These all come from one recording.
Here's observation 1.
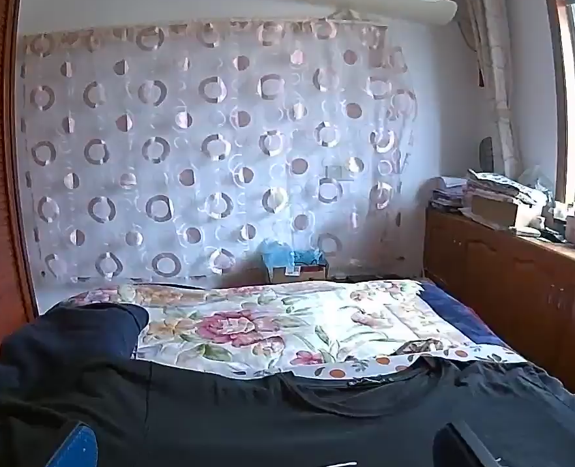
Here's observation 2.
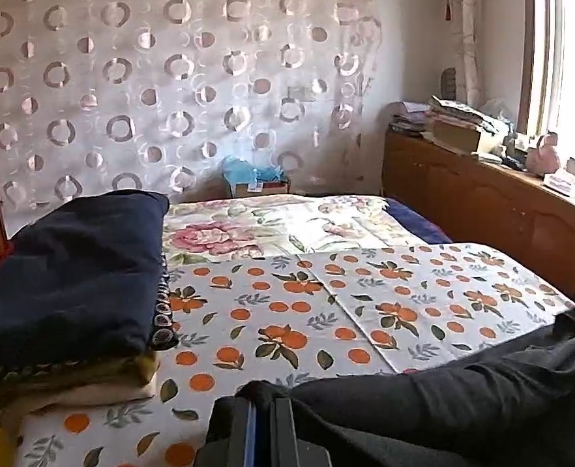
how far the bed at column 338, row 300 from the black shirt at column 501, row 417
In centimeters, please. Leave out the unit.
25
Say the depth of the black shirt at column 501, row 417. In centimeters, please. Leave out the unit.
18
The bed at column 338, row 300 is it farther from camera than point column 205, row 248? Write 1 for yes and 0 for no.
0
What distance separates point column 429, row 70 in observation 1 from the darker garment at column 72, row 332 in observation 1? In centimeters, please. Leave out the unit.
237
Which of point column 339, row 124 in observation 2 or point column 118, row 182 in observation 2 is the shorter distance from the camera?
point column 118, row 182 in observation 2
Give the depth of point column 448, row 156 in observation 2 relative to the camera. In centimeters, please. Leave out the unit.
190
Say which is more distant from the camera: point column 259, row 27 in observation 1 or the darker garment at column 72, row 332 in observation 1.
point column 259, row 27 in observation 1
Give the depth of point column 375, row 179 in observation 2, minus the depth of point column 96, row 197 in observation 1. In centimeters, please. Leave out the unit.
53
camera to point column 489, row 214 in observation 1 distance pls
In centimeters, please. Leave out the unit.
180
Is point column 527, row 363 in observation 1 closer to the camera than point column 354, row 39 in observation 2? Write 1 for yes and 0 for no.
1
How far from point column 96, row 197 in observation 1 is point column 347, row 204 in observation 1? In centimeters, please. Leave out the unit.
132
